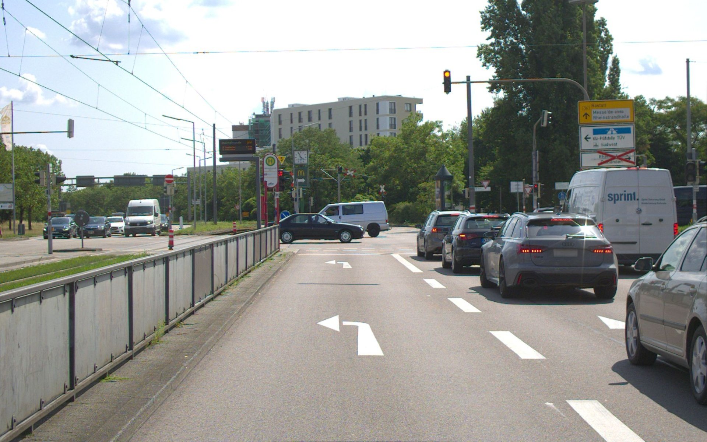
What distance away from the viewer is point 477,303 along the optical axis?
780 inches

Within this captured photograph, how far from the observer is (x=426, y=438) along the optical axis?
27.8 ft

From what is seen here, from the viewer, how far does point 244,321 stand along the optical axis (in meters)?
16.6

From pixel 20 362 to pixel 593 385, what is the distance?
5.41m

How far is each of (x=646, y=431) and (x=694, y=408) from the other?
44.9 inches

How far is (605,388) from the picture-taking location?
35.4 feet

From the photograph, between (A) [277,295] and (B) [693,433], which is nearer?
(B) [693,433]

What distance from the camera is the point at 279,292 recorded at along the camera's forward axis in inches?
861

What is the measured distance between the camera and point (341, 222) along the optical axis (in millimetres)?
57187

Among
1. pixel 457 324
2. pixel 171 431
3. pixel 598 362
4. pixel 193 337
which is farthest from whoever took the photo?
pixel 457 324

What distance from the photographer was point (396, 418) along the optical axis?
30.0 feet

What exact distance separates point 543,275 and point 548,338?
20.4ft

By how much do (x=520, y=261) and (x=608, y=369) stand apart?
914cm

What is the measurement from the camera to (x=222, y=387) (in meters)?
10.6

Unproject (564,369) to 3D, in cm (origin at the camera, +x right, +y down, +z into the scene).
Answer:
(202, 144, 1196)

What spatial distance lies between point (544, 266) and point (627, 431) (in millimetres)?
12060

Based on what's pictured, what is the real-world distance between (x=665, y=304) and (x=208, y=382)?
4.11 metres

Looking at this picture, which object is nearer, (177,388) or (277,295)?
(177,388)

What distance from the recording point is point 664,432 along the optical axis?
8682 mm

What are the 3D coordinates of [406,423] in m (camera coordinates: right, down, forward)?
(0.40, 1.47, 9.03)

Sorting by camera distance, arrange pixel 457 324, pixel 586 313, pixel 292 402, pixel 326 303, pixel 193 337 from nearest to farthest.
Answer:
1. pixel 292 402
2. pixel 193 337
3. pixel 457 324
4. pixel 586 313
5. pixel 326 303

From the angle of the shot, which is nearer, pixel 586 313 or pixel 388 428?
pixel 388 428

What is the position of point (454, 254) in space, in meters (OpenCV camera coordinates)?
(2.69, 0.97, 32.78)
